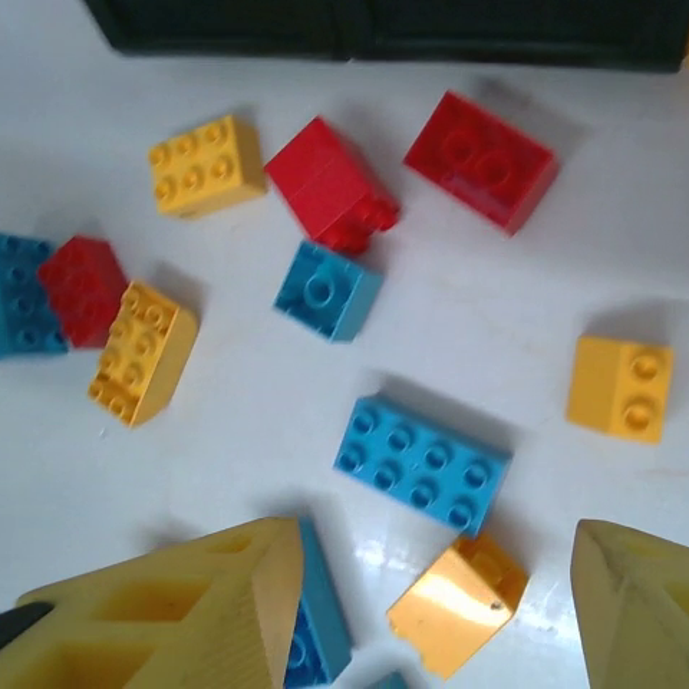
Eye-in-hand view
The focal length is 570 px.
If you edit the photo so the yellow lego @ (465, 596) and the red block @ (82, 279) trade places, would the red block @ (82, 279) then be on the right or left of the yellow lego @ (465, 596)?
Right
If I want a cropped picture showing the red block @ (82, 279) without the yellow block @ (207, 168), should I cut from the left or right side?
Right
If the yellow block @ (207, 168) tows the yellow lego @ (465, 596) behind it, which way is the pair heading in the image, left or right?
Left
